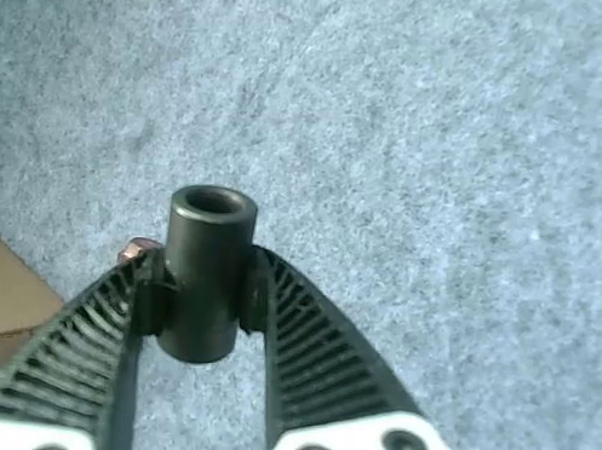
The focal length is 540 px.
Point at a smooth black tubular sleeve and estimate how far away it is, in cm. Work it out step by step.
Pixel: (208, 253)
Edges: (198, 362), (215, 186)
Apparent size = sqrt((215 - 198)^2 + (362 - 186)^2) = 177 px
Real size: about 3.9 cm
Depth = focal length * real size / apparent size = 540 * 3.9 / 177 = 11.9 cm
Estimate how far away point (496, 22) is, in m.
0.177
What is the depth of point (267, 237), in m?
0.206
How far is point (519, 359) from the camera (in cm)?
16.3
